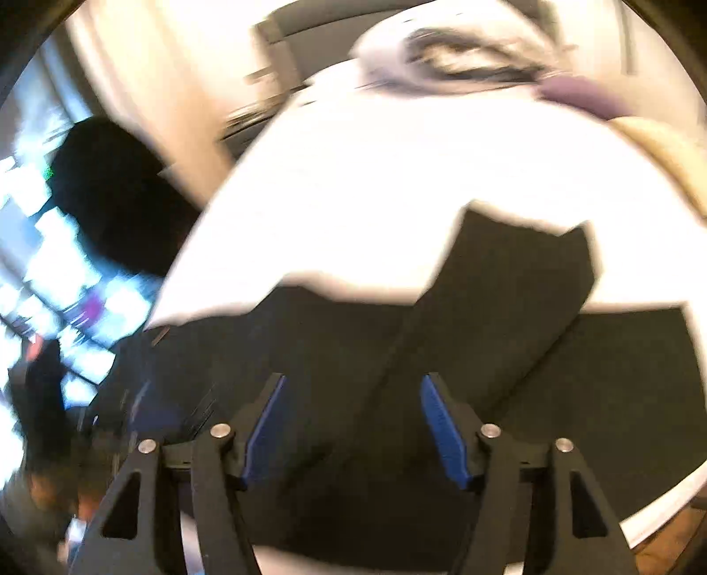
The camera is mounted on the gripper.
please estimate depth for the spot at pixel [184, 165]

The camera is 121.5 cm from the spot at pixel [184, 165].

please estimate depth for the spot at pixel [154, 209]

The camera is 86.0 cm from the spot at pixel [154, 209].

please estimate depth for the spot at pixel [125, 247]

The camera is 73.7 cm from the spot at pixel [125, 247].

please estimate depth for the spot at pixel [187, 262]

The camera is 44.7 cm from the spot at pixel [187, 262].

please estimate depth for the spot at pixel [131, 204]

The camera is 74.3 cm from the spot at pixel [131, 204].

please estimate depth for the spot at pixel [193, 144]

The camera is 124.4 cm from the spot at pixel [193, 144].

I'd like the distance from the camera to the spot at pixel [195, 289].

Close to 38.8 cm.

